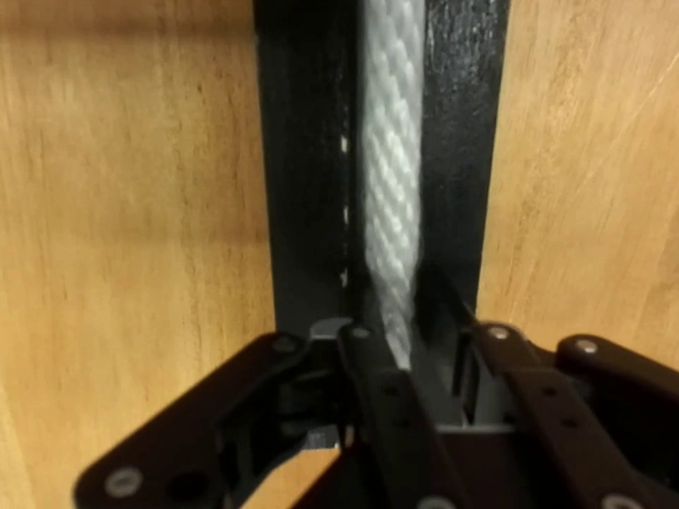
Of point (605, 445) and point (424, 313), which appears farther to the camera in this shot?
point (424, 313)

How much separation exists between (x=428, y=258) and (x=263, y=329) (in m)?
0.10

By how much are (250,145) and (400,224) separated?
79mm

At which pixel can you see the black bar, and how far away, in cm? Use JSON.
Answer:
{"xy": [308, 177], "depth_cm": 15.6}

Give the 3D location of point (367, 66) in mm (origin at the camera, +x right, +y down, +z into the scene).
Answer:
(7, -51, 142)

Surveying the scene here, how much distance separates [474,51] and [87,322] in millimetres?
186

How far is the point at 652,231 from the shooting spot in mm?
256

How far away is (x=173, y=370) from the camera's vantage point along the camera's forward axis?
239mm

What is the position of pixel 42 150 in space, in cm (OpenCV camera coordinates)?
(-11.2, -3.9, 18.9)

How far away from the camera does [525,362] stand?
11.7 cm

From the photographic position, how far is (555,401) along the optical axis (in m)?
0.10

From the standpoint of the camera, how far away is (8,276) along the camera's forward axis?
8.10 inches

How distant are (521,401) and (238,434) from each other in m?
0.05

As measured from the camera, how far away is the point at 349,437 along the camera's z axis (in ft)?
0.35

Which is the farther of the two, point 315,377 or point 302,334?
point 302,334

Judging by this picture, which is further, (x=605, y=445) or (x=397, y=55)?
(x=397, y=55)

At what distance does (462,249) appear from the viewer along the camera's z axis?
0.17 meters

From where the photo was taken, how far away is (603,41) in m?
0.21

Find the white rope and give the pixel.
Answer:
[393,142]
